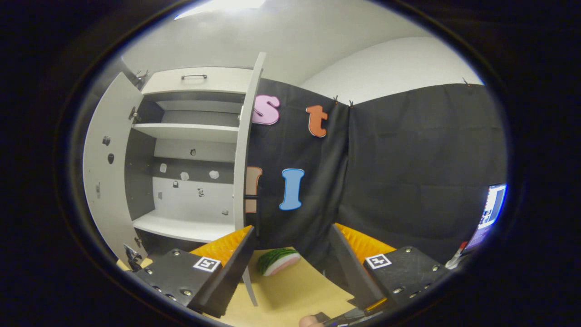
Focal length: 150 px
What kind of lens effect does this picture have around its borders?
Fisheye distortion with dark edges
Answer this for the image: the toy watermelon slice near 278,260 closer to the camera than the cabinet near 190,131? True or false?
False
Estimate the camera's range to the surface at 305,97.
By my estimate, the surface at 305,97 is 817 mm from the camera.
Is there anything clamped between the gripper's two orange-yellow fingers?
No, nothing
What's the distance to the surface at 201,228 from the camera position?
The distance from the camera to the surface at 201,228 comes out to 500 mm.
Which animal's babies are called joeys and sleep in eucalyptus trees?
The koala
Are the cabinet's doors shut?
No, the cabinet is standing open.
